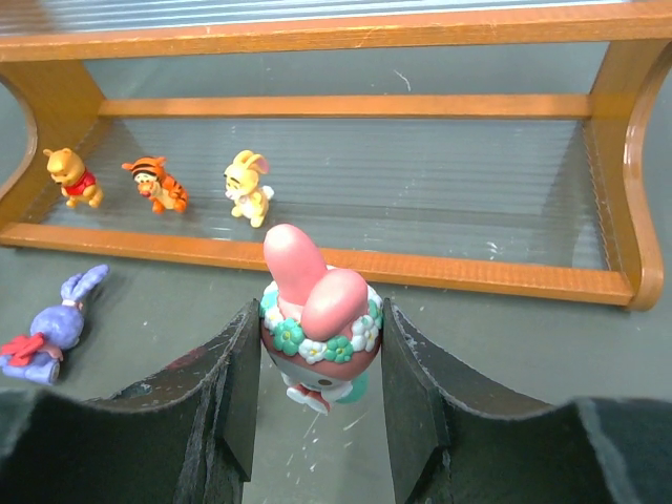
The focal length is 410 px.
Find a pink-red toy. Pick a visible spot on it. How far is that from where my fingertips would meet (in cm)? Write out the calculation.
Where the fingertips would meet: pixel (325, 311), depth ≈ 14.9 cm
Pink-red toy: pixel (320, 309), depth ≈ 12.1 cm
Forward = object depth - fingertip depth = 12.1 - 14.9 = -2.8 cm
Right of the fingertips ≈ -0.1 cm
Down from the fingertips ≈ -0.4 cm
Straight-line distance = √(forward² + right² + down²) = √((-2.8)² + (-0.1)² + (-0.4)²) = 2.8 cm
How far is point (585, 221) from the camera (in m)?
0.289
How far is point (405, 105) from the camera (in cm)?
36.5
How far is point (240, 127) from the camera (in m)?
0.403
